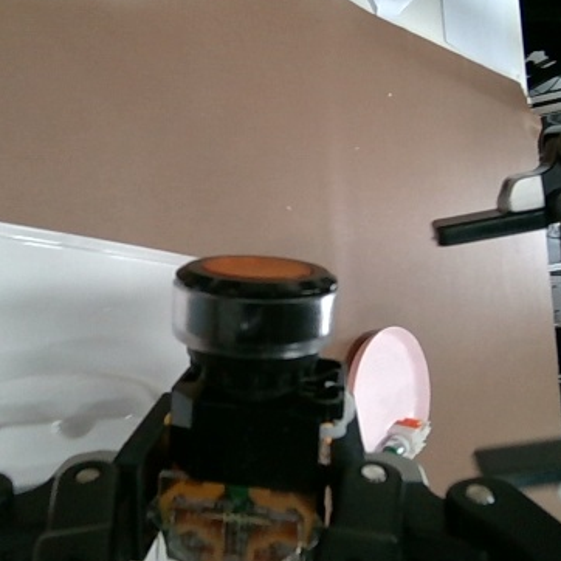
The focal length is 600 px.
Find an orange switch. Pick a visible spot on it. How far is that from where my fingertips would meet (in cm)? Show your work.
Where the fingertips would meet: at (252, 446), depth ≈ 16.4 cm
Orange switch: at (254, 306), depth ≈ 12.0 cm
Ahead = object depth - fingertip depth = 12.0 - 16.4 = -4.4 cm
Right of the fingertips ≈ 0.3 cm
Down from the fingertips ≈ -4.5 cm
Straight-line distance = √(ahead² + right² + down²) = √((-4.4)² + 0.3² + (-4.5)²) = 6.3 cm
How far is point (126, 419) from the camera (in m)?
0.331
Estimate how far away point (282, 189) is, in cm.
67.6
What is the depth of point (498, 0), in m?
1.249
